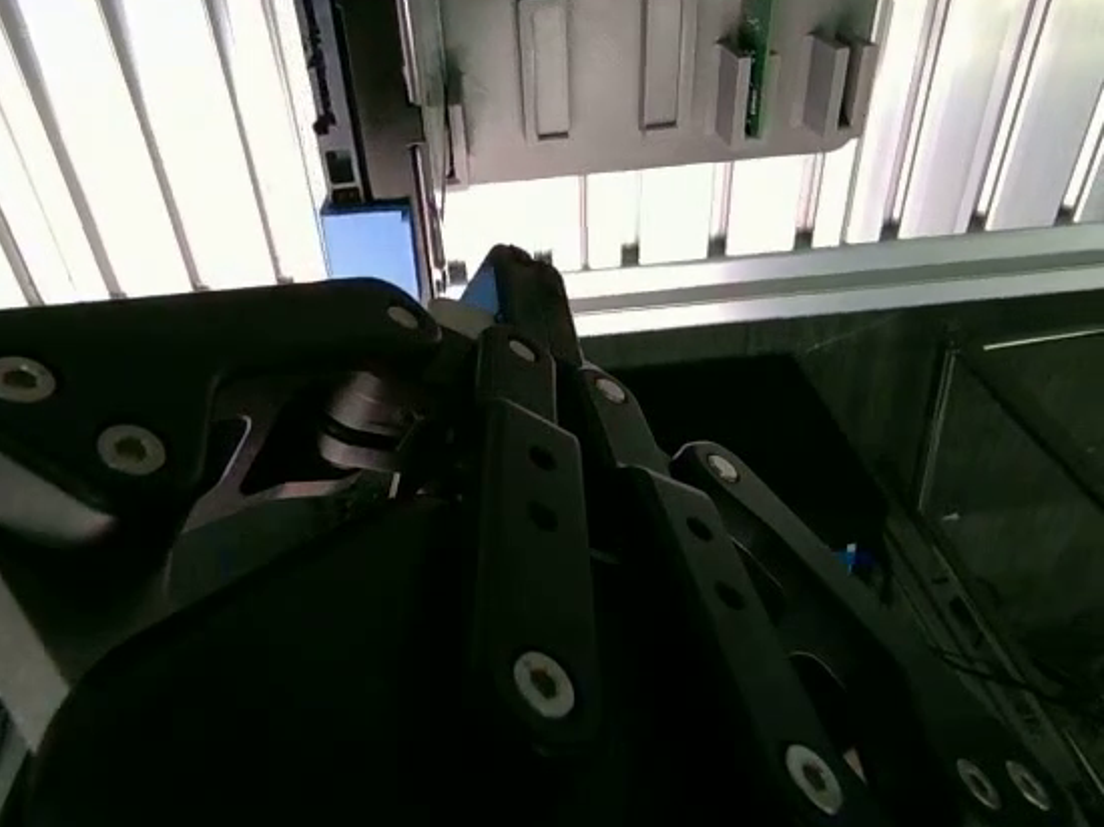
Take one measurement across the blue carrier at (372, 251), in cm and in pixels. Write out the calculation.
Real span ≈ 2.1 cm
Edges: (327, 256), (416, 247)
Span in pixels = √((416 - 327)² + (256 - 247)²) = 89 px
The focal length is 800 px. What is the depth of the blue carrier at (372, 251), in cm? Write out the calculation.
Depth = focal length · real span / span in pixels = 800 · 2.1 / 89 = 18.9 cm
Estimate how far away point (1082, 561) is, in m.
1.494
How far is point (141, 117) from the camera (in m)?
0.324
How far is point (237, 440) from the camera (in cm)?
9.8
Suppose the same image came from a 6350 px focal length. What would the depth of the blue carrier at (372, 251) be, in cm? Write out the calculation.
Depth = focal length · real span / span in pixels = 6350 · 2.1 / 89 = 149.8 cm
